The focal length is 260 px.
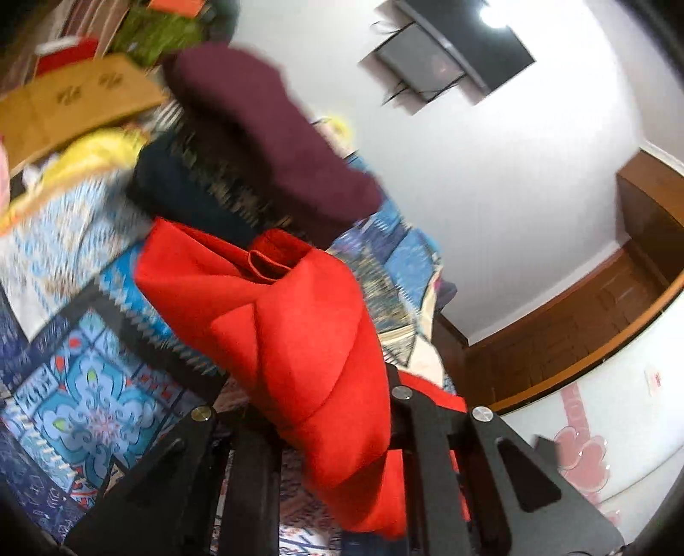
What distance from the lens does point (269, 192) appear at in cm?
23.0

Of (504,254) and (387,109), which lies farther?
(504,254)

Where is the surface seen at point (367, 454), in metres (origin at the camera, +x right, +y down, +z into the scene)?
(0.007, 0.052, 0.064)

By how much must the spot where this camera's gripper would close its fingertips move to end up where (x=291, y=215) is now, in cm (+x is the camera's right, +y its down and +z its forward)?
(-5.2, -9.6, 12.9)

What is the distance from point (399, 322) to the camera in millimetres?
443

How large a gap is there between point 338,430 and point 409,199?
5.043ft

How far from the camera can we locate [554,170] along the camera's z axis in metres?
1.140

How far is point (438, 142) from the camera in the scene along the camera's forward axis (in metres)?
1.216

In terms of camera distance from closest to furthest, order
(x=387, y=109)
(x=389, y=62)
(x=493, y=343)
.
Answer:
(x=389, y=62)
(x=387, y=109)
(x=493, y=343)

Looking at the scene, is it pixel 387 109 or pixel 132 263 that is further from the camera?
pixel 387 109

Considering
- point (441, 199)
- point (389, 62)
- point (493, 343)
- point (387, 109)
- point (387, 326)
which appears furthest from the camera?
point (493, 343)

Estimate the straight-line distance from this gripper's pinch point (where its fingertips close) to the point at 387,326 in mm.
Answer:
302

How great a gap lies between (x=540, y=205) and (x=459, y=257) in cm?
69.6

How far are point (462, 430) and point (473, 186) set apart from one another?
1576 millimetres

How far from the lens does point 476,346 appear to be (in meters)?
2.051

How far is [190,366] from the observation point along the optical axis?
0.744 feet

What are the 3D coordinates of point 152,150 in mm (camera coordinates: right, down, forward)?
(-206, -136, 204)

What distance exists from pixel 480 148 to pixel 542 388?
51.02 inches

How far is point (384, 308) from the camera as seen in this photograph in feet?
1.426

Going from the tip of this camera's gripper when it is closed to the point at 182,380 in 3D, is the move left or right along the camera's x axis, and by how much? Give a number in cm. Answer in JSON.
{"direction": "left", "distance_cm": 16.2}

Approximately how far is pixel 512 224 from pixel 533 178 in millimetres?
344

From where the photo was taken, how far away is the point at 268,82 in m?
0.189

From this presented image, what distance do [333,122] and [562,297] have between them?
212.6 centimetres

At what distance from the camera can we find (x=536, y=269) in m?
1.628

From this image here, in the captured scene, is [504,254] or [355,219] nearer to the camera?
[355,219]

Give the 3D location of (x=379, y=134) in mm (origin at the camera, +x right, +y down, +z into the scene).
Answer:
(195, -749, 1238)

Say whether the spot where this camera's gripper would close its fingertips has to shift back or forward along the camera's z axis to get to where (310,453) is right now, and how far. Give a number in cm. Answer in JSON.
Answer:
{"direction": "back", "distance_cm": 7.0}
